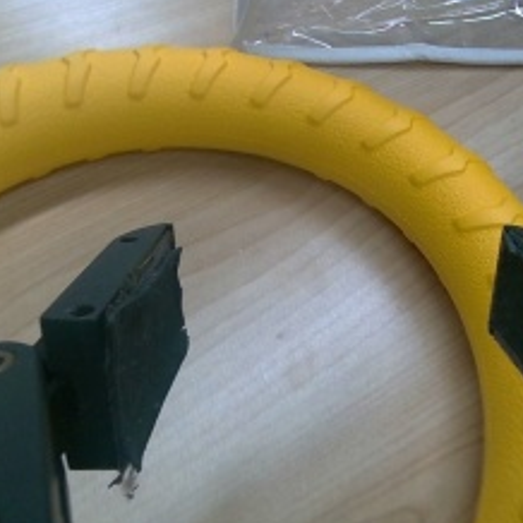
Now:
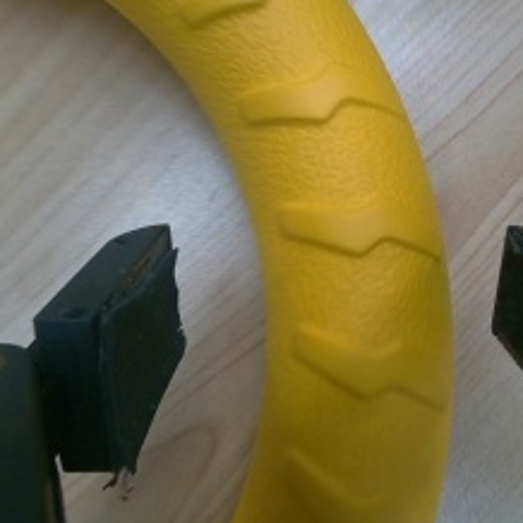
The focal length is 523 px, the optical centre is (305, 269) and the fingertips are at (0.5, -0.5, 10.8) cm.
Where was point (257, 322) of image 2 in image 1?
[467, 428]
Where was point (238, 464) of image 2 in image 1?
out of view
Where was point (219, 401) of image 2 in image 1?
[425, 490]
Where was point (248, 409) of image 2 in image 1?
[451, 497]
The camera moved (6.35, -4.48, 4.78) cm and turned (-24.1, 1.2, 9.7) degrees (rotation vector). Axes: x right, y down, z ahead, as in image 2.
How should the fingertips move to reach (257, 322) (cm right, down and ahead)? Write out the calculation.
Match in image 1: (467, 428)
Lens distortion: small
With the camera's turn undone = (467, 428) rotated by (24.1, -1.2, -9.7) degrees = (456, 176)
Shift in x = 456 − 257 = 199 px
Pixels from centre = 456 − 305 = 151 px
Depth = (focal length × move right − pixels from centre × move ahead) ÷ shift = (523 × 6.35 − 151 × 4.78) ÷ 199 = (3321.05 − 721.78) ÷ 199 = 2599.27 ÷ 199 = 13.1 cm
Right of the camera = (x − centre x) × depth ÷ focal length = (257 − 305) × 13.1 ÷ 523 = -1.2 cm
Down from the camera = (y − centre y) × depth ÷ focal length = (322 − 269) × 13.1 ÷ 523 = 1.3 cm
Offset = (right, down, depth) − fingertips = (-1.2, 1.3, 13.1) − (0.5, -0.5, 10.8) = (-1.7, 1.8, 2.3) cm
Between the fingers? no
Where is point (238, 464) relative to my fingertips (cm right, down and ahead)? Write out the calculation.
Match in image 1: out of view, so can't triangulate
Depth ≈ 13.5 cm
Right of the camera = (x − centre x) × depth ÷ focal length = (238 − 305) × 13.5 ÷ 523 = -1.7 cm
Down from the camera = (y − centre y) × depth ÷ focal length = (464 − 269) × 13.5 ÷ 523 = 5.0 cm
Offset = (right, down, depth) − fingertips = (-1.7, 5.0, 13.5) − (0.5, -0.5, 10.8) = (-2.2, 5.5, 2.7) cm
Between the fingers? no
